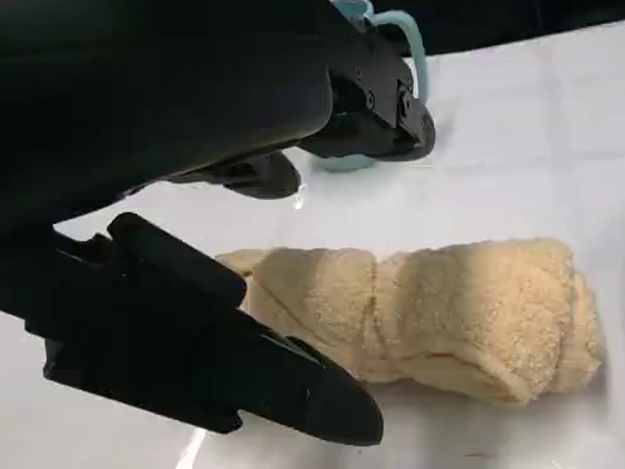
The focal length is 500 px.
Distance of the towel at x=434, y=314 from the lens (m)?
0.177
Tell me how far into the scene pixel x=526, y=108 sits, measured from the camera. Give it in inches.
13.7
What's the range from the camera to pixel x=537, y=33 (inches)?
26.3
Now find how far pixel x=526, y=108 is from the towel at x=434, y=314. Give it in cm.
23.5
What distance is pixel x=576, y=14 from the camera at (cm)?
64.8
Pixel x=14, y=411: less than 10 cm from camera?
No.
